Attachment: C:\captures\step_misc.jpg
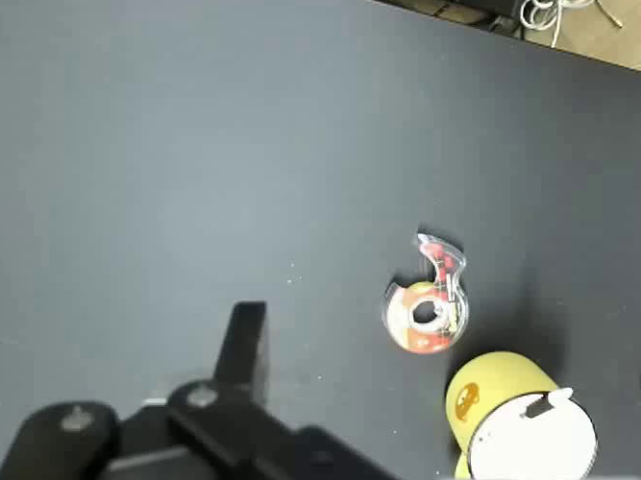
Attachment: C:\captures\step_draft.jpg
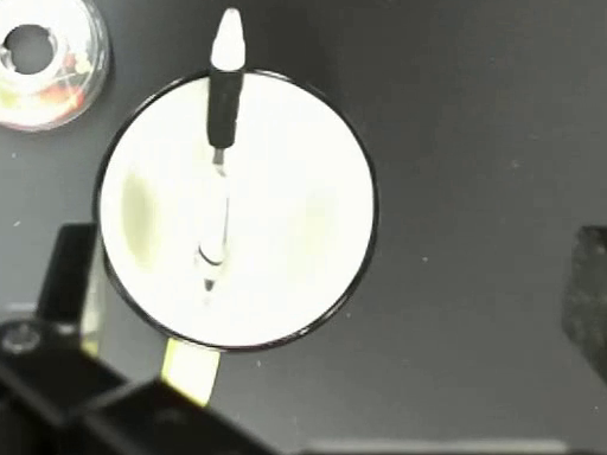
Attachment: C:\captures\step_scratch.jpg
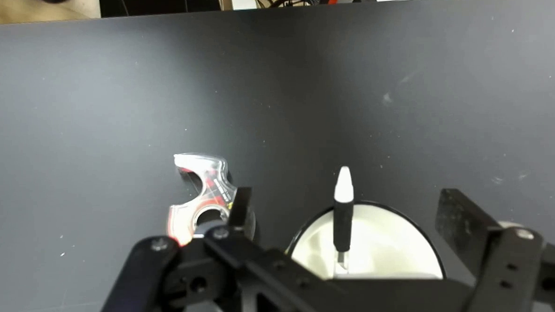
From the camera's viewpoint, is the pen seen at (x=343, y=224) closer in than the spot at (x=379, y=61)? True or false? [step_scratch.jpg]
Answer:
true
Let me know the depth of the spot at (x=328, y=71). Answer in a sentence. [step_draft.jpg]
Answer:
I'd estimate 38.3 cm.
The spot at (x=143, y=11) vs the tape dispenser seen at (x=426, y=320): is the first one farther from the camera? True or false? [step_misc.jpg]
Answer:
false
